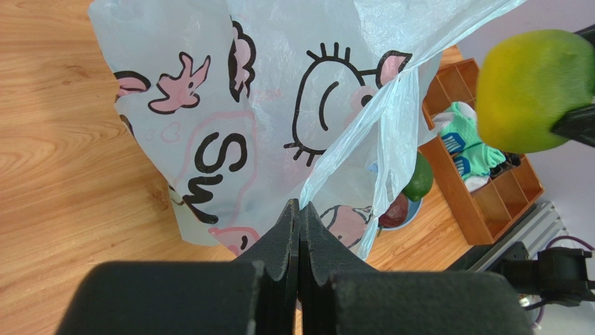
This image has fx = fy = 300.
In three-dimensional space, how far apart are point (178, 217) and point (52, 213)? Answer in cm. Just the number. 12.3
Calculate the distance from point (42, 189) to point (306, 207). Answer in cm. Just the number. 32.5
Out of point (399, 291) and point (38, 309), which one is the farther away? point (38, 309)
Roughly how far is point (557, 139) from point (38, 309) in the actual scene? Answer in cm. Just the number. 44.4
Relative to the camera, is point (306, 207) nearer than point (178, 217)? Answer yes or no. yes
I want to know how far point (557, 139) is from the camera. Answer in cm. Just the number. 17.6
